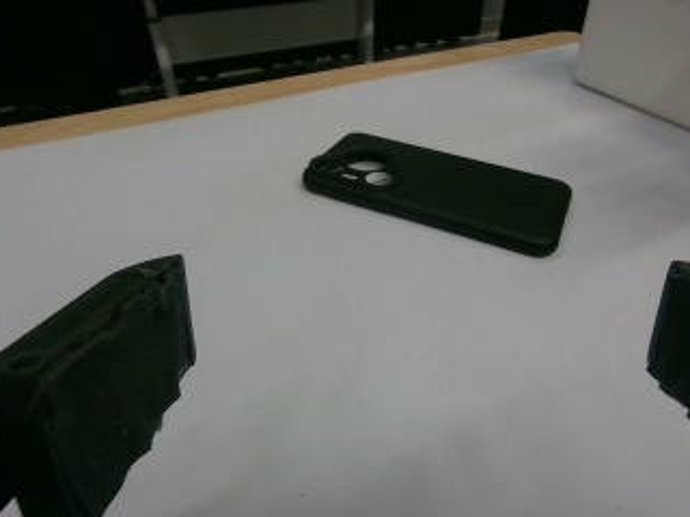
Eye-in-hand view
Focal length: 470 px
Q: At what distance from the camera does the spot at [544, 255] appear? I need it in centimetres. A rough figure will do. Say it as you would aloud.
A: Twenty-five centimetres
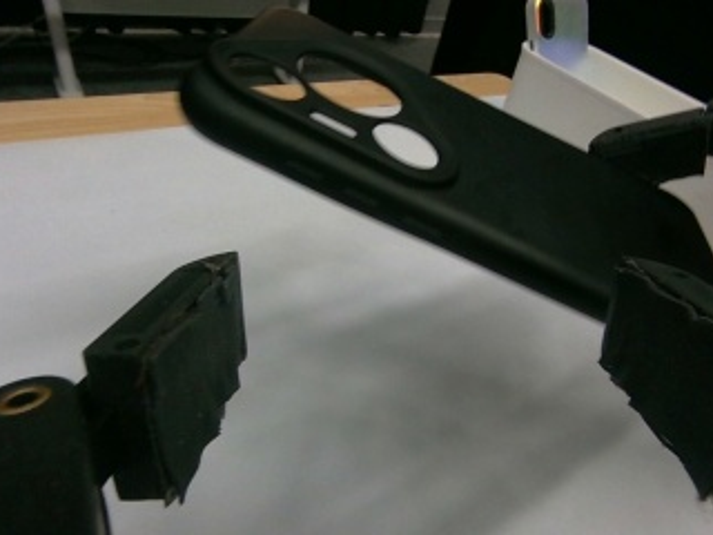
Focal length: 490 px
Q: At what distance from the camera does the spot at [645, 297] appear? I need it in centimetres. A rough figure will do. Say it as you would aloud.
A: Eight centimetres
